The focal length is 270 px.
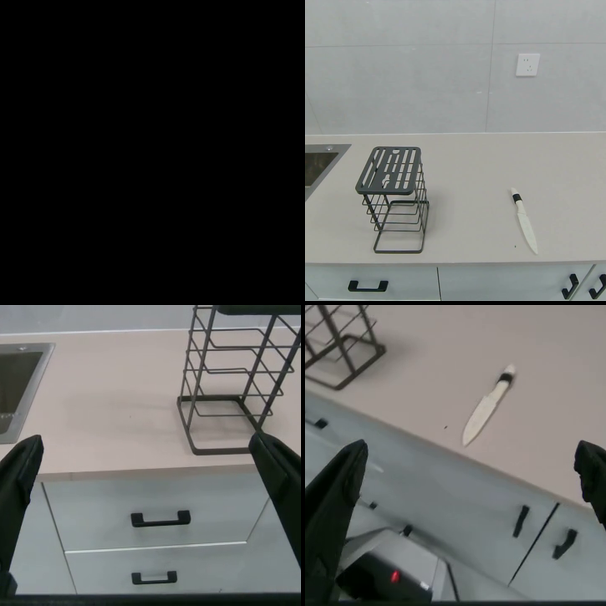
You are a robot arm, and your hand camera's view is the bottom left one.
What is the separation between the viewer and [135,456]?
39.2cm

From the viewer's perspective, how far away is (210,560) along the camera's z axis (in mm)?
587

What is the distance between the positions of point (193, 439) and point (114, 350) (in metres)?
0.396

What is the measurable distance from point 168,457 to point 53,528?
21.9cm

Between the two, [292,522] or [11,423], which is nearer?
[292,522]

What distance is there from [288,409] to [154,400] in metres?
0.241

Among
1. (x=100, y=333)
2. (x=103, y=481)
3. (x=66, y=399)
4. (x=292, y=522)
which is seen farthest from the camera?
(x=100, y=333)

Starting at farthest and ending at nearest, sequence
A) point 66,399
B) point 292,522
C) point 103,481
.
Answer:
1. point 66,399
2. point 103,481
3. point 292,522

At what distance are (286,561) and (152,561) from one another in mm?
313

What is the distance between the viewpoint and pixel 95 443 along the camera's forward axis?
1.349ft

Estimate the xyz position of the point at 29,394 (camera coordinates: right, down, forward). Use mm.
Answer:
(-239, -121, 524)

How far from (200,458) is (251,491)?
0.117 metres

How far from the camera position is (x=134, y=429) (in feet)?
1.446

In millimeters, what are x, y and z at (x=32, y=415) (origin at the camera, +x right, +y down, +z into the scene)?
(-207, -72, 469)

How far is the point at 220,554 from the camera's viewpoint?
57.6 centimetres

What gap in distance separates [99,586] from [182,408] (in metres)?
0.424

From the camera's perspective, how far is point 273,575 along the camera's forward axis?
681mm

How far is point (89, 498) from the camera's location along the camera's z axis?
395 mm

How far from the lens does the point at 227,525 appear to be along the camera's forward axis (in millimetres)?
507

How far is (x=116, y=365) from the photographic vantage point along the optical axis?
62.8 cm

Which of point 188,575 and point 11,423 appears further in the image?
point 188,575

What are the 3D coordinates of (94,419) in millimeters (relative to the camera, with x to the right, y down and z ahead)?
(-96, -62, 464)
